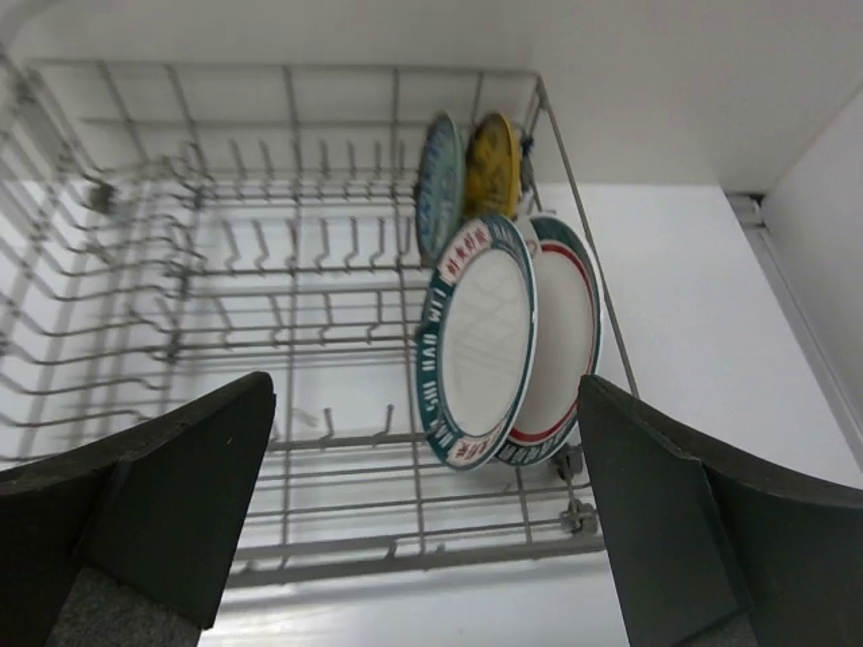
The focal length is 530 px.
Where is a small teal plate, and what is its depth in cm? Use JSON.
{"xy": [441, 161], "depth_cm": 54.6}
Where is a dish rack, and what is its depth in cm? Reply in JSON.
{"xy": [208, 216], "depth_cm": 58.4}
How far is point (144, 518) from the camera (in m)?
0.09
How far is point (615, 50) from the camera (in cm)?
54.0
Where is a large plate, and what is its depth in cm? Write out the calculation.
Pixel: (478, 326)
Edges: (470, 469), (481, 215)
Size in the image = sqrt((481 - 470)**2 + (469 - 215)**2) = 254 px
Physical size ~ 19.4 cm
Distance from the camera = focal length * physical size / size in the image = 530 * 19.4 / 254 = 40.5 cm
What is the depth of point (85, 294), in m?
0.54
